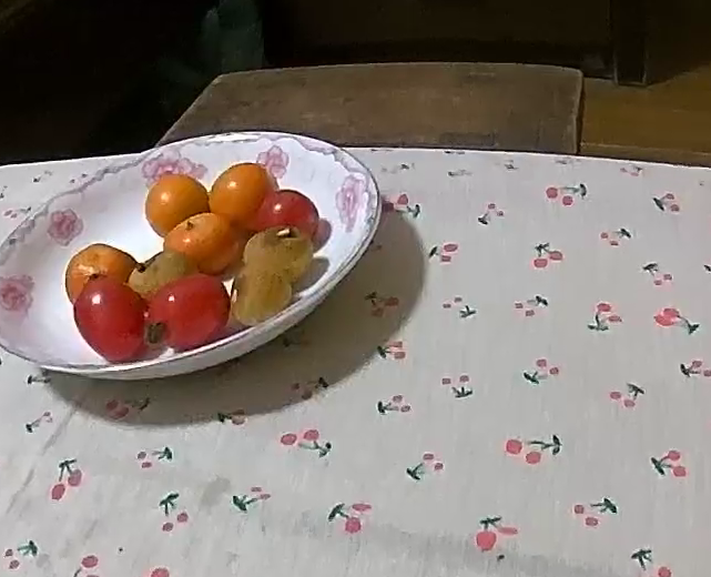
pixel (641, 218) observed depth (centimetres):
37.2
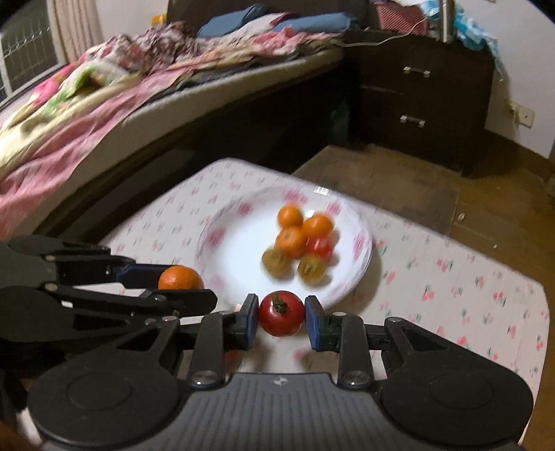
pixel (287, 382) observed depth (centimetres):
5.3
